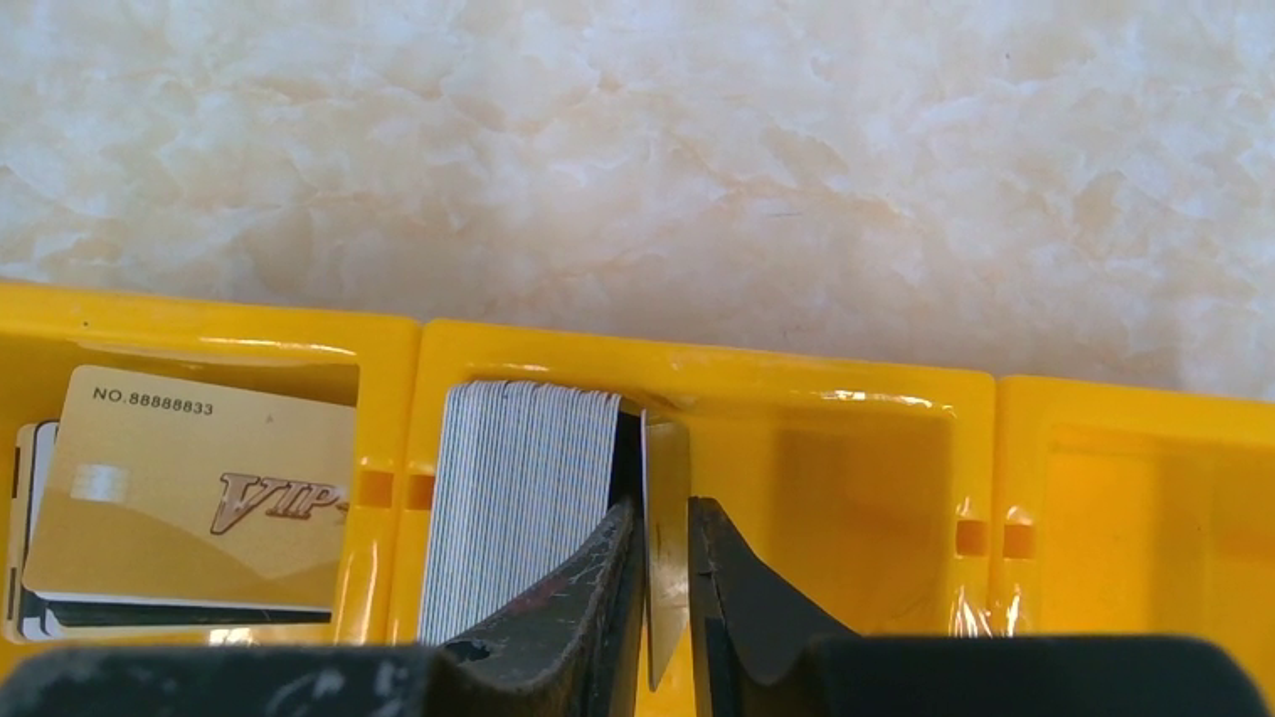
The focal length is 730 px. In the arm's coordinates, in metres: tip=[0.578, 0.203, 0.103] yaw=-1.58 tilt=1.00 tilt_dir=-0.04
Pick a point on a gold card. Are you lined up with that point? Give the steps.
Gold card: at (197, 483)
Spot straight below the gripper: (661, 508)
Error right in the picture ~ -0.117 m
Error up in the picture ~ 0.006 m
Picture right, in the arm's axes = (cos(yaw), sin(yaw)) = (cos(-1.58), sin(-1.58)) = (-0.009, -1.000)
Picture up, in the arm's axes = (-sin(yaw), cos(yaw)) = (1.000, -0.009)
Move = error right * picture right + error up * picture up = -0.117 * (-0.009, -1.000) + 0.006 * (1.000, -0.009) = (0.007, 0.117) m
New position = tip + move = (0.578, 0.203) + (0.007, 0.117) = (0.585, 0.320) m
Length of the move = sqrt(0.007**2 + 0.117**2) = 0.117 m
Lined up (within 0.02 m)? 0.117 >= 0.02, so no
